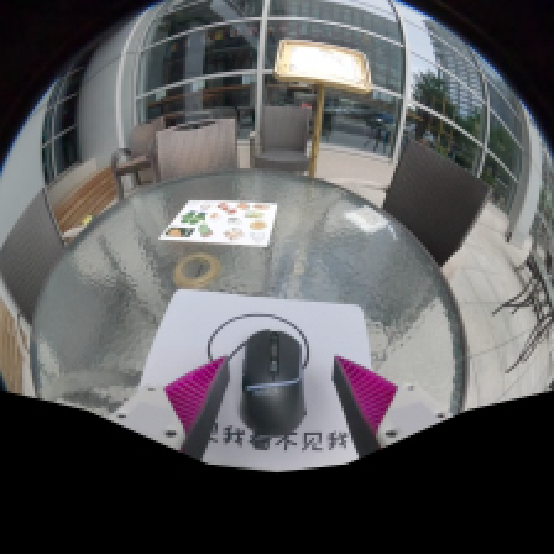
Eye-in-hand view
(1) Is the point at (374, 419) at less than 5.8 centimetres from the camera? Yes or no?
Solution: no
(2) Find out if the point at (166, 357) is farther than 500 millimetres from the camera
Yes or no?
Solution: no
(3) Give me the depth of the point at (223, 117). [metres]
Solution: about 2.210 metres
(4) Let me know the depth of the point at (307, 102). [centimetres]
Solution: about 198.7 centimetres
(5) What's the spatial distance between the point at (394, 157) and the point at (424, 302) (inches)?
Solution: about 114.3 inches
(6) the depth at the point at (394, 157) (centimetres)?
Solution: about 226.8 centimetres
